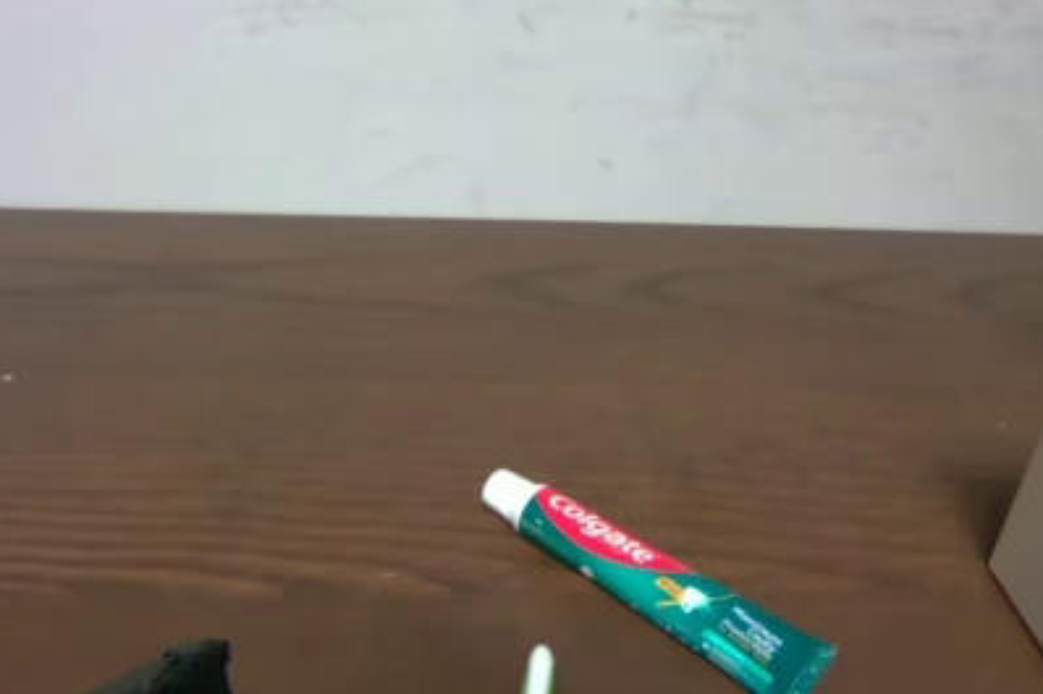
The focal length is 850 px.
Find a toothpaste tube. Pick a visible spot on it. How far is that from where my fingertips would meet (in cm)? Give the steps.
Where the fingertips would meet: pixel (615, 677), depth ≈ 9.5 cm
Toothpaste tube: pixel (732, 632), depth ≈ 28.9 cm
Forward = object depth - fingertip depth = 28.9 - 9.5 = 19.4 cm
Right of the fingertips ≈ 3.8 cm
Down from the fingertips ≈ 5.3 cm
Total distance = sqrt(forward^2 + right^2 + down^2) = sqrt(19.4^2 + 3.8^2 + 5.3^2) = 20.5 cm
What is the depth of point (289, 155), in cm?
57.1
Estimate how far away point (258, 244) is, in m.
0.551
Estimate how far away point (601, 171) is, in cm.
58.7
